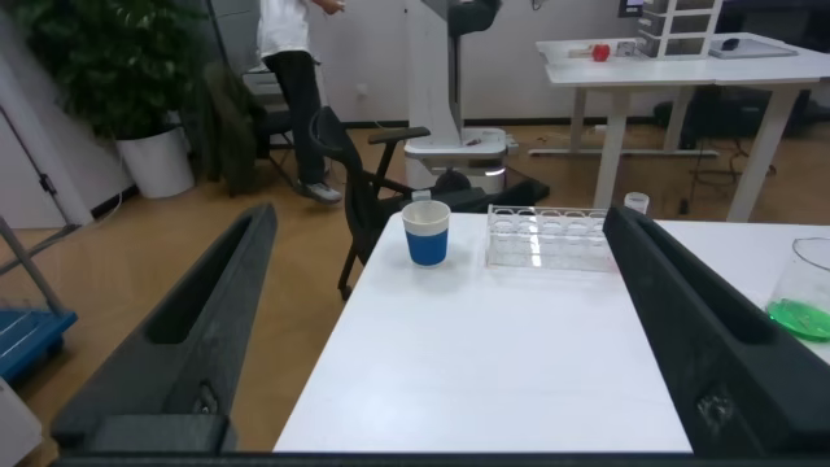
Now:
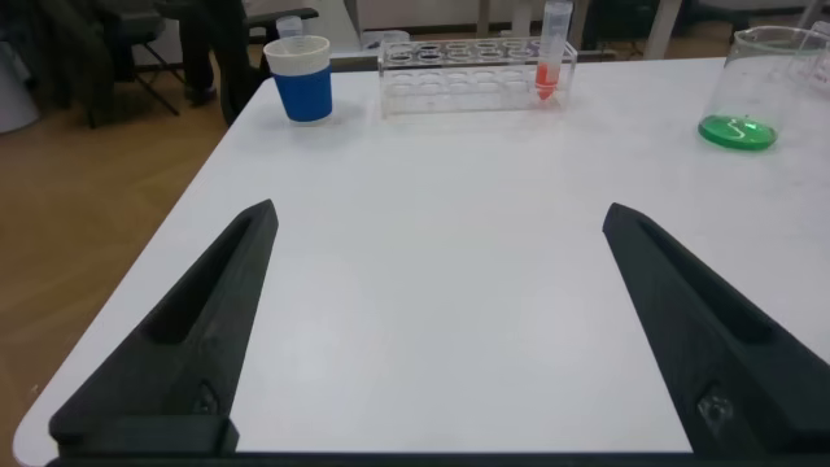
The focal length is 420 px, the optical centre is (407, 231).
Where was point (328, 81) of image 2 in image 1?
[446, 236]
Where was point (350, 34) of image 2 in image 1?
[452, 131]
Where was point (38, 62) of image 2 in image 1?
[202, 146]
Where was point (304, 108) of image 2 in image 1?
[425, 256]
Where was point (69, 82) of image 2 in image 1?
[221, 162]
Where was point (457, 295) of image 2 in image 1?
[537, 446]
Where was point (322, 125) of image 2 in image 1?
[437, 268]
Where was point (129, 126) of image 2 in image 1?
[258, 198]
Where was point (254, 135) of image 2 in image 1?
[386, 272]
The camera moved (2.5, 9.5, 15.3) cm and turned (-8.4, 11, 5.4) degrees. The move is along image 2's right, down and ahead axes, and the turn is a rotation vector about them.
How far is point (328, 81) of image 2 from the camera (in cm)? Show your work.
Match in image 1: (446, 236)
Lens distortion: small
Corrected for the turn = (446, 236) rotated by (8.4, -11, -5.4) degrees = (362, 174)
Disparity in y = 174 - 81 = 93 px
Pixels from centre = 174 - 231 = -57 px
Depth = (focal length * move down - pixels from centre * move ahead) / disparity = (420 * 9.5 - (-57) * 15.3) / 93 = (3990 - (-872.1)) / 93 = 4862.1 / 93 = 52.3 cm
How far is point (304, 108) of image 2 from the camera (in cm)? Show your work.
Match in image 1: (425, 256)
Lens distortion: small
Corrected for the turn = (425, 256) rotated by (8.4, -11, -5.4) degrees = (343, 196)
Disparity in y = 196 - 108 = 88 px
Pixels from centre = 196 - 231 = -35 px
Depth = (focal length * move down - pixels from centre * move ahead) / disparity = (420 * 9.5 - (-35) * 15.3) / 88 = (3990 - (-535.5)) / 88 = 4525.5 / 88 = 51.4 cm
